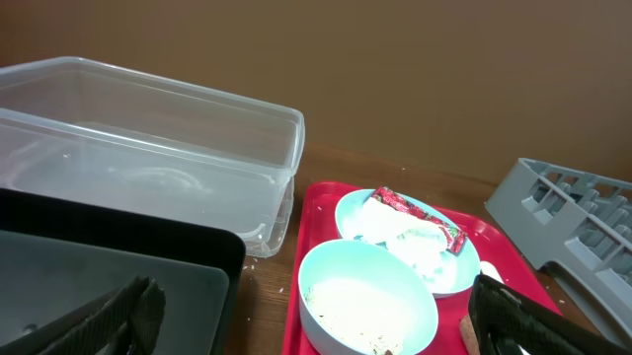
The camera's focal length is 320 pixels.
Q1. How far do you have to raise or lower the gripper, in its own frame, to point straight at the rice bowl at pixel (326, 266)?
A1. The up/down offset of the rice bowl at pixel (326, 266) from the tool axis, in the tool frame, is 13.7 centimetres down.

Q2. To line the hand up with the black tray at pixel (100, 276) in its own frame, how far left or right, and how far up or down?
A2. You'd move 18.1 centimetres to the left and 11.9 centimetres down.

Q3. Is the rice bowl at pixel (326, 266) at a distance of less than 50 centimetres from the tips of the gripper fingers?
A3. yes

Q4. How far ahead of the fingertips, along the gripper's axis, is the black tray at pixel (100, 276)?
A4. 13.2 centimetres more.

